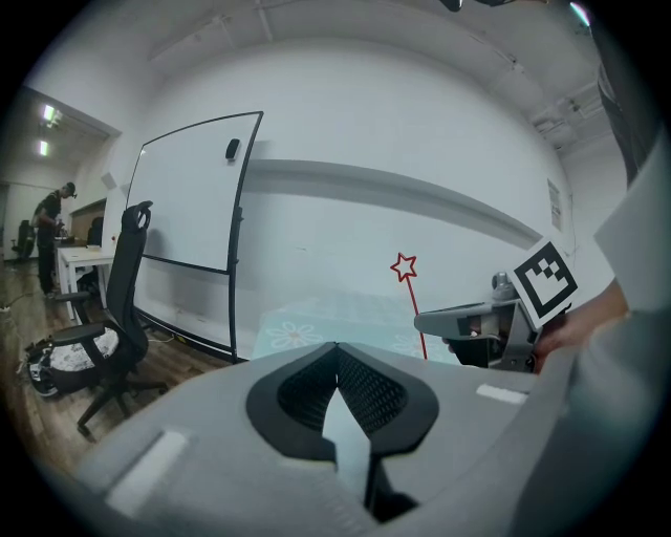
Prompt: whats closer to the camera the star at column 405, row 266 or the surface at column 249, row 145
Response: The surface at column 249, row 145.

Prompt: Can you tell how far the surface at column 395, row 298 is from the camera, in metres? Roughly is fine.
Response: Roughly 0.99 metres.

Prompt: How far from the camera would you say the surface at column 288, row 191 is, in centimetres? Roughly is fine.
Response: Roughly 96 centimetres.

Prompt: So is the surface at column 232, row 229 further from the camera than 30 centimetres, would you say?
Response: Yes.

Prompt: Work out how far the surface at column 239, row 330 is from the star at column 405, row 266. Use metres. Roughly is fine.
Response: Roughly 1.28 metres.

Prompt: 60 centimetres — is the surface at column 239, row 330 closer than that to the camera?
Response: No.

